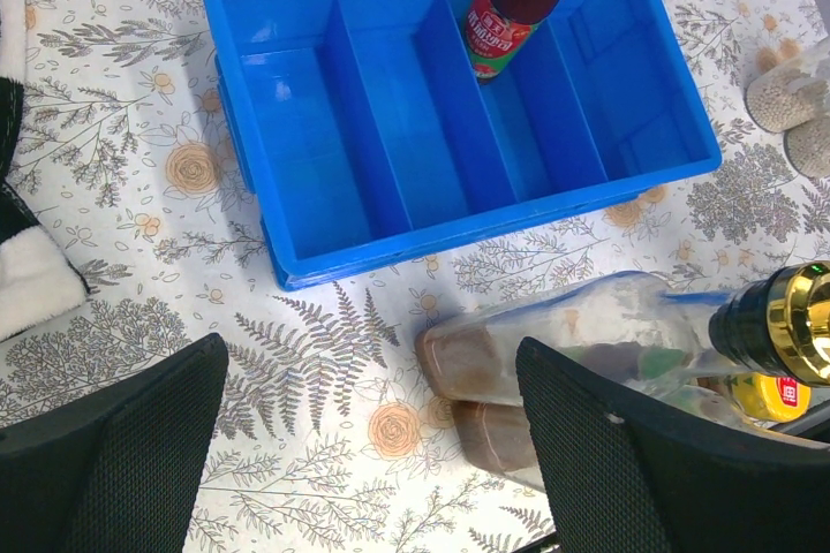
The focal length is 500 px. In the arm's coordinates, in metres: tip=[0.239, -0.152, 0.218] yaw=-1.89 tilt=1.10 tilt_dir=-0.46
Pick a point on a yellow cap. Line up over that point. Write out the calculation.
Yellow cap: pixel (774, 398)
Where the gripper would land: (300, 369)
Error right in the image ≈ 0.187 m
Error up in the image ≈ -0.018 m
Image right, in the arm's axes = (cos(yaw), sin(yaw)) = (cos(-1.89), sin(-1.89)) = (-0.314, -0.949)
Image up, in the arm's axes = (-sin(yaw), cos(yaw)) = (0.949, -0.314)
Move = error right * image right + error up * image up = 0.187 * (-0.314, -0.949) + (-0.018) * (0.949, -0.314) = (-0.076, -0.172) m
Goal = tip + move = (0.239, -0.152) + (-0.076, -0.172) = (0.163, -0.324) m
Length of the move = sqrt((-0.076)^2 + (-0.172)^2) = 0.188 m
Lined up already (within 0.02 m)? 0.188 >= 0.02, so no
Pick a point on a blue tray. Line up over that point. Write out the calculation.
Blue tray: pixel (407, 161)
Where the gripper would land: (300, 369)
Error right in the image ≈ 0.079 m
Error up in the image ≈ 0.164 m
Image right, in the arm's axes = (cos(yaw), sin(yaw)) = (cos(-1.89), sin(-1.89)) = (-0.314, -0.949)
Image up, in the arm's axes = (-sin(yaw), cos(yaw)) = (0.949, -0.314)
Move = error right * image right + error up * image up = 0.079 * (-0.314, -0.949) + 0.164 * (0.949, -0.314) = (0.131, -0.126) m
Goal = tip + move = (0.239, -0.152) + (0.131, -0.126) = (0.370, -0.278) m
Length of the move = sqrt(0.131^2 + (-0.126)^2) = 0.182 m
Lined up already (within 0.02 m)? 0.182 >= 0.02, so no
